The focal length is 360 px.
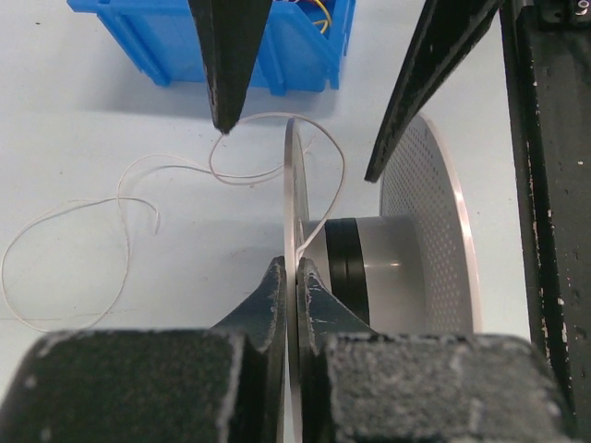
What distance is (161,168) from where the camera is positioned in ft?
1.25

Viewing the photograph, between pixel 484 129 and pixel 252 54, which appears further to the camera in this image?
pixel 484 129

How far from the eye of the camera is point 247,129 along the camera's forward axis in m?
0.38

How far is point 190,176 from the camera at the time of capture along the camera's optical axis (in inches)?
14.67

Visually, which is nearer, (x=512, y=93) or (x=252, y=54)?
(x=252, y=54)

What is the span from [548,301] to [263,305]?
30.1 centimetres

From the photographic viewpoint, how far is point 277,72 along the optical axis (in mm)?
348

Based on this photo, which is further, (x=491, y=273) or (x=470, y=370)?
(x=491, y=273)

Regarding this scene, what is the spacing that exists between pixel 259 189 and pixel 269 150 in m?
0.04

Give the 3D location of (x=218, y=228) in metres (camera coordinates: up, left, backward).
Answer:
(-0.004, 0.078, -0.352)

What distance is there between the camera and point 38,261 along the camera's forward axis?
364 mm

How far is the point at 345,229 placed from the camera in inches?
7.91

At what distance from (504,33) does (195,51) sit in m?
0.33

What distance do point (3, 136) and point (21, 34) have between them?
15.0 centimetres

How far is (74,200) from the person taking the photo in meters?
0.38

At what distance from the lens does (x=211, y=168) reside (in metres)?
0.37

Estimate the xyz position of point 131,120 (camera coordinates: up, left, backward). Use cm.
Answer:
(11.7, 18.8, -40.3)
